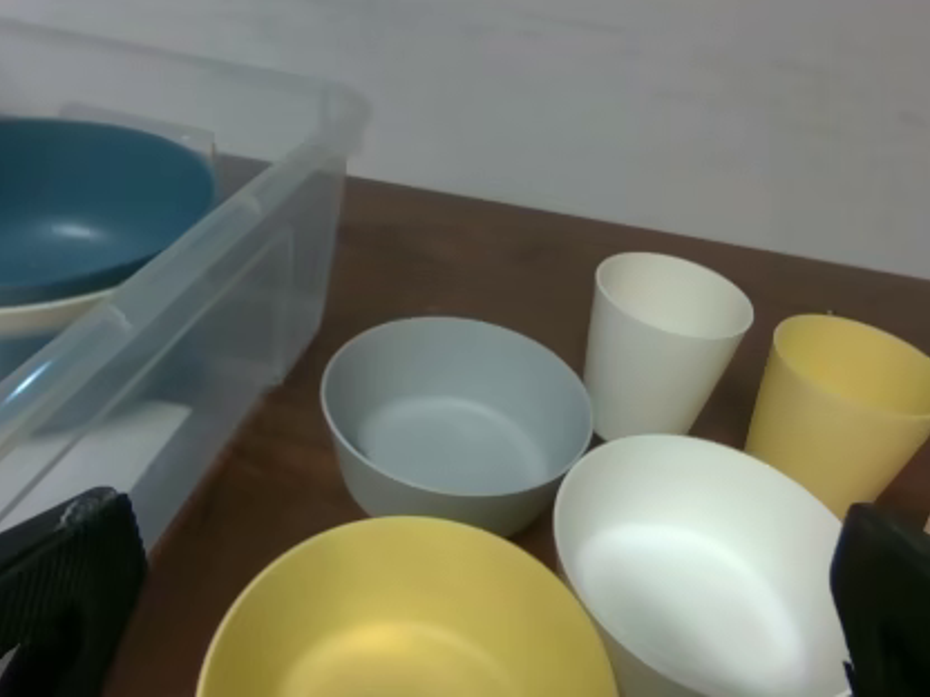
Seen in this image, does the gripper lie left or right of the yellow bowl located at (405,608)?
A) left
B) right
-> B
In the photo, is the white bowl located at (694,537) right or left of the grey bowl located at (454,403)?
A) right
B) left
-> A
The dark blue bowl located at (7,213) is fixed in place; which horizontal direction should the grey bowl located at (454,403) be shifted to reach it?
A) right
B) left
-> B
If the yellow cup located at (848,436) stays put, which way does the grey bowl located at (454,403) go to reach it, right or left?
A) left
B) right
-> B
To bring the white bowl located at (694,537) over to the dark blue bowl located at (7,213), does the robot need to move it down or up in the image?
A) down
B) up
-> B
Approaching the yellow bowl located at (405,608): gripper up or down in frame?
A) down
B) up
-> A
Vertically in the frame, which direction is the grey bowl located at (454,403) from the dark blue bowl located at (7,213): down or up?
A) up
B) down
-> B
